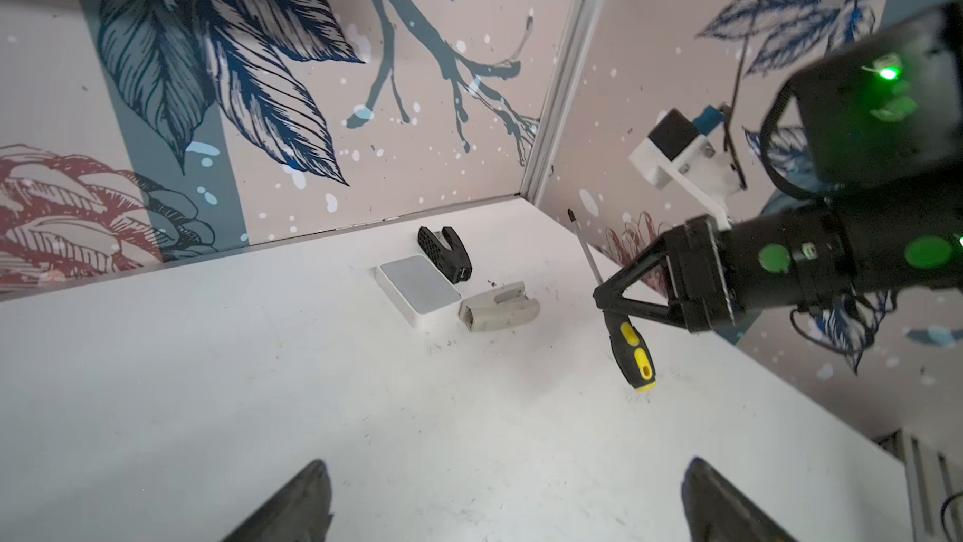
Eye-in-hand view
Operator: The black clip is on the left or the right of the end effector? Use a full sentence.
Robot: From the hand's current position, the black clip is to the left.
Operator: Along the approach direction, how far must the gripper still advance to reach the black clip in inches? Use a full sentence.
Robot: The fingertips would draw level with the black clip after a forward move of 15.0 inches.
